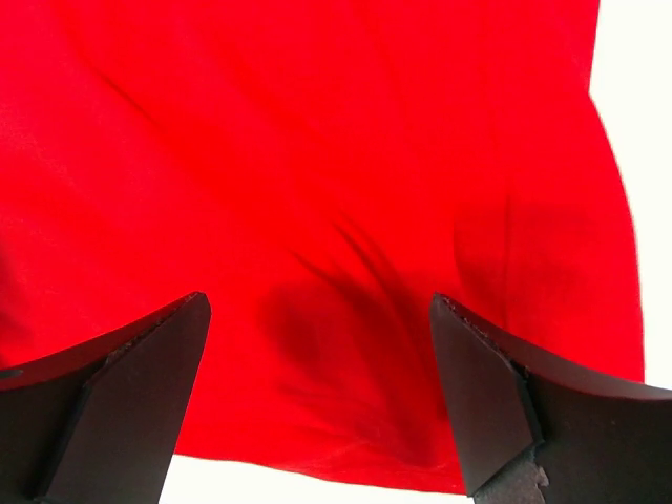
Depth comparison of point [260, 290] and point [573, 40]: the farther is point [260, 290].
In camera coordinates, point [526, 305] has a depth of seven inches.
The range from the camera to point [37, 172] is eight inches.
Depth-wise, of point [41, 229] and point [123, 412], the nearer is point [123, 412].
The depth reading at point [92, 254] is eight inches.
